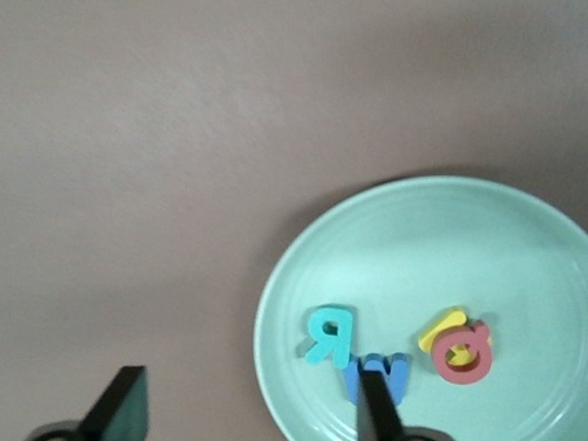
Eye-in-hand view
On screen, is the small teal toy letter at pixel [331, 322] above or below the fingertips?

Above.

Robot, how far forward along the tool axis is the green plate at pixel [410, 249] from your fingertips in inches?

Around 5.5 inches.

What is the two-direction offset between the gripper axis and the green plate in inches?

Right: 3.2 inches / up: 1.1 inches.

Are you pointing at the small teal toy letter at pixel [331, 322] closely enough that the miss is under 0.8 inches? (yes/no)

No.

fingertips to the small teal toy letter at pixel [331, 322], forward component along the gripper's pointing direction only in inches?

Around 6.0 inches.

